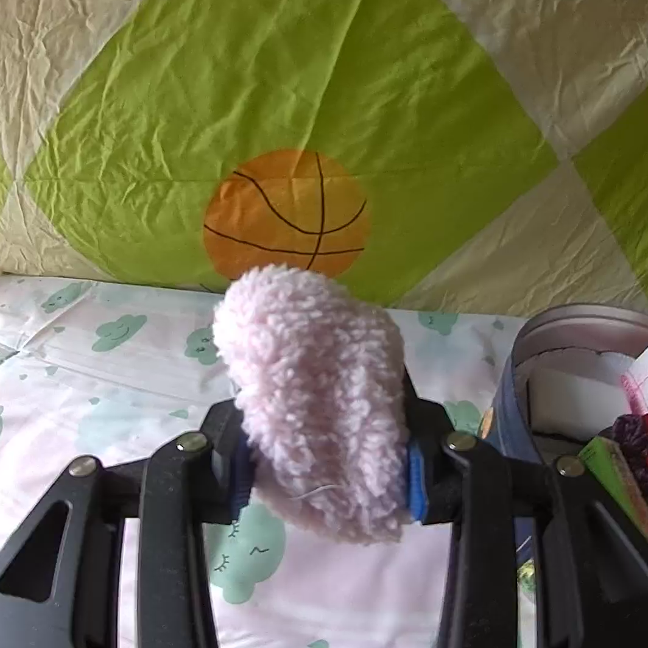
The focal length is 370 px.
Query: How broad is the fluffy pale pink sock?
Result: 1.6 inches
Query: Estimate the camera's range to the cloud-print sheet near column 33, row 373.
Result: 9.3 inches
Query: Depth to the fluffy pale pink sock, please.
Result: 3.6 inches
